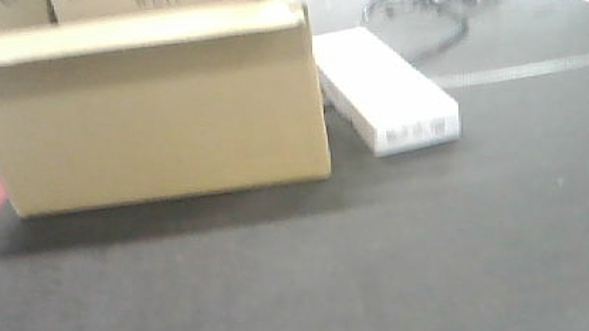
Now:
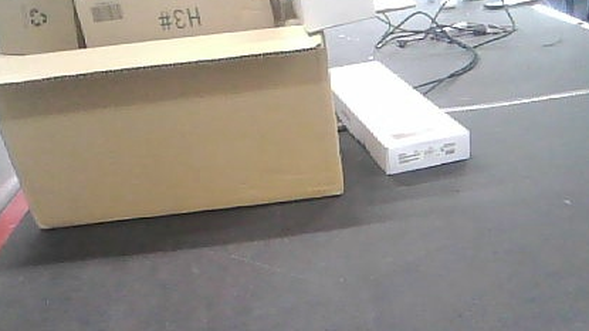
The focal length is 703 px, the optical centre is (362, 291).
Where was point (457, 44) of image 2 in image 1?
[447, 12]
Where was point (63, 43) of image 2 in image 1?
[33, 19]
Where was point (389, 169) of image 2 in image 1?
[377, 150]
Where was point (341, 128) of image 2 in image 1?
[327, 106]
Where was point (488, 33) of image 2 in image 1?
[478, 1]
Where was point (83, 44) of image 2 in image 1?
[54, 21]
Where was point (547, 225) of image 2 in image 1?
[539, 206]
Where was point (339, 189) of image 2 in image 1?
[326, 171]
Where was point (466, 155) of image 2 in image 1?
[456, 133]
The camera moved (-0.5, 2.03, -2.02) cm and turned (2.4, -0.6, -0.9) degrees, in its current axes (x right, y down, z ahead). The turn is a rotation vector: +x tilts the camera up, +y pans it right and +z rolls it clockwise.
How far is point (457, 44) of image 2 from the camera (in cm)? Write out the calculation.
Match in image 1: (447, 12)
Lens distortion: small
Without the rotation = (447, 12) rotated by (-2.4, 0.6, 0.9) degrees = (457, 47)
Shift in y = 47 − 44 = 3 px, too small to triangulate
Depth by eye ≈ 184.1 cm
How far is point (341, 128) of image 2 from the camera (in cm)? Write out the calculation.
Match in image 1: (327, 106)
Lens distortion: small
Without the rotation = (327, 106) rotated by (-2.4, 0.6, 0.9) degrees = (337, 137)
Shift in y = 137 − 128 = 9 px, too small to triangulate
Depth by eye ≈ 132.4 cm
